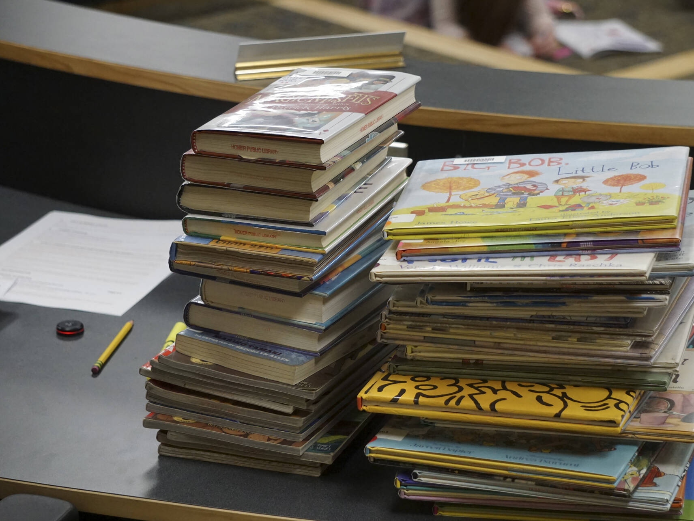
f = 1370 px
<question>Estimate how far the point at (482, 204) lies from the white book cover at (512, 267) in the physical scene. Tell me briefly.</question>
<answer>0.1 m</answer>
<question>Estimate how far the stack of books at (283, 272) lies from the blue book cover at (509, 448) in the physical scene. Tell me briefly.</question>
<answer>0.3 m</answer>
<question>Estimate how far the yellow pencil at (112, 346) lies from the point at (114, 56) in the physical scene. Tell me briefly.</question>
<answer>0.5 m</answer>
